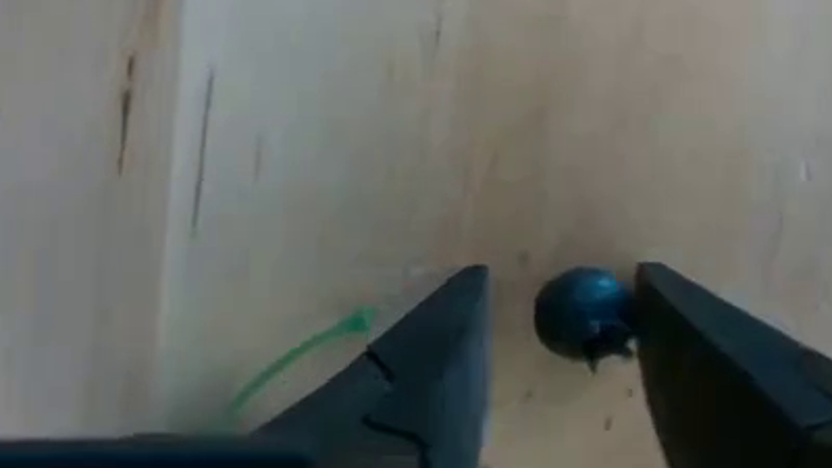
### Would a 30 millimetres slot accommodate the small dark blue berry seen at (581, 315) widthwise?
yes

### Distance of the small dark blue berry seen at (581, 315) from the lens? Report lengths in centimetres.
Roughly 10.5 centimetres.

